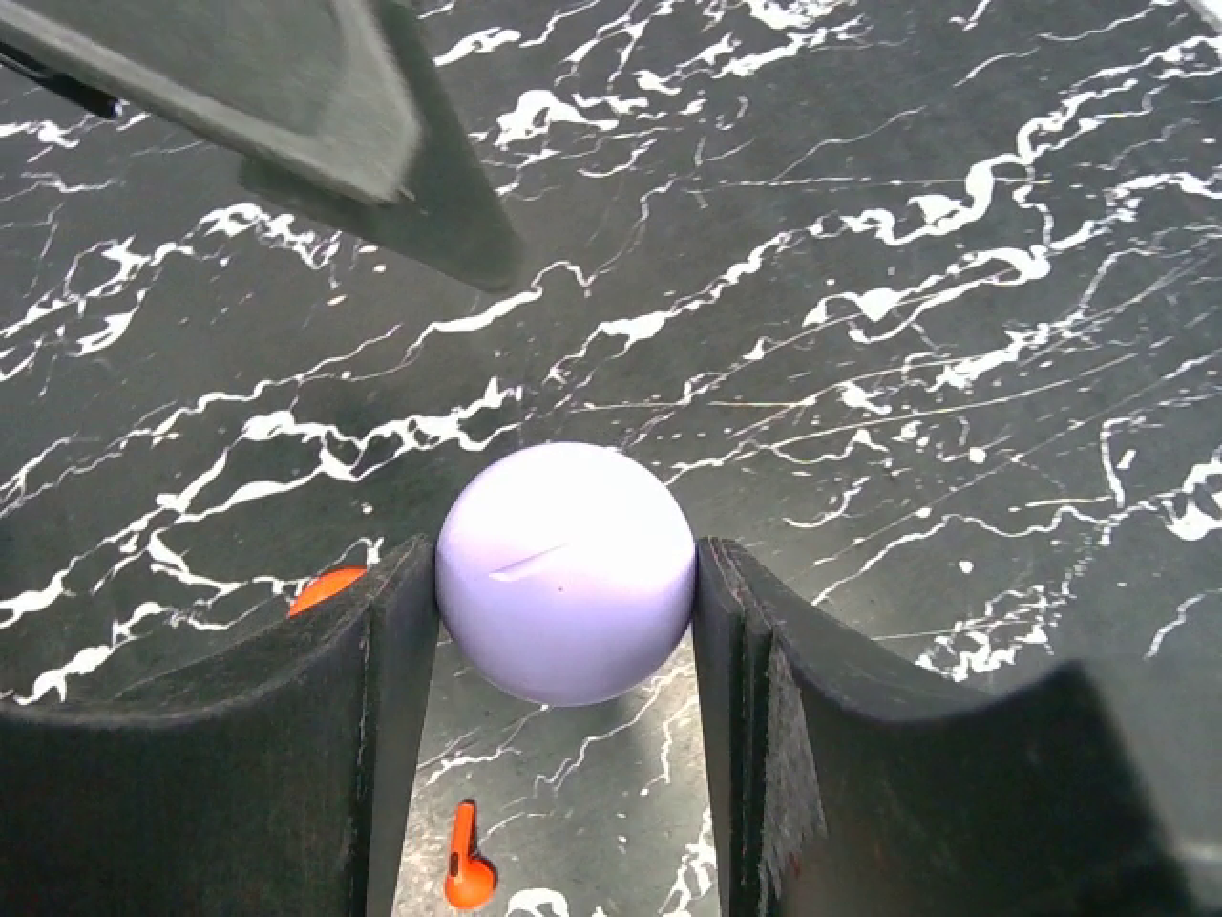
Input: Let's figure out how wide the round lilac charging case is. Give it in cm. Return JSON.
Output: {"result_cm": 4.7}
